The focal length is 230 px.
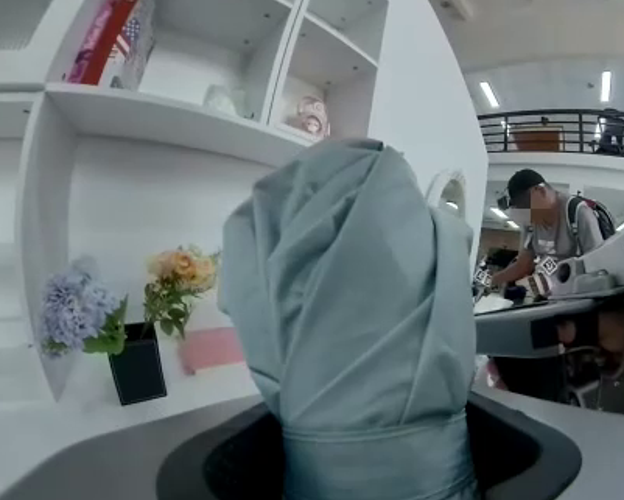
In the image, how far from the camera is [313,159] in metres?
0.094

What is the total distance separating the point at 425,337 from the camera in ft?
0.229

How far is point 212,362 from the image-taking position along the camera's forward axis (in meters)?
0.491

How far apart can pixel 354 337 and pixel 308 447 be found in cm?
4.5

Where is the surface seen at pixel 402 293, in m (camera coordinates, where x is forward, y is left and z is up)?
(0.075, -0.030, -0.015)

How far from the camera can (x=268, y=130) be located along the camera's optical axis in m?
0.457

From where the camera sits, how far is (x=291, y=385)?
74mm

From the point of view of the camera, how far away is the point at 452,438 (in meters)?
0.061

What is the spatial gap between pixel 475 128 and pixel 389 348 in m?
2.393

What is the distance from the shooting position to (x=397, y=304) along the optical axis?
74mm

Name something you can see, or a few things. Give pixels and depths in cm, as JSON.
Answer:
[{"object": "umbrella", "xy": [343, 329], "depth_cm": 7.4}]

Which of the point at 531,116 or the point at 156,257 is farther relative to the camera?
the point at 531,116

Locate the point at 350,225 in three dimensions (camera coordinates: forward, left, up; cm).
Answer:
(8.0, -1.3, 0.9)

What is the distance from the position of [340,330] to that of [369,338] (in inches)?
0.40

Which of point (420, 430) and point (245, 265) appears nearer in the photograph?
point (420, 430)

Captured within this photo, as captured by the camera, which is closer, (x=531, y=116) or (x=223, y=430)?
(x=223, y=430)

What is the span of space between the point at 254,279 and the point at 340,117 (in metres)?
0.732

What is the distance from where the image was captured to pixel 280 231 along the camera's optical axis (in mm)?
89
